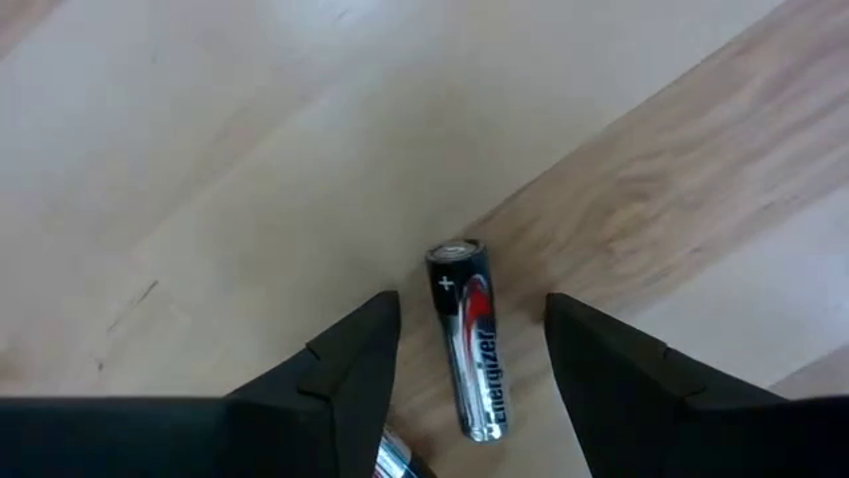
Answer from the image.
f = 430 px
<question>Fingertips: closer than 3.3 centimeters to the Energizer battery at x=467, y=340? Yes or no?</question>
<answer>Yes</answer>
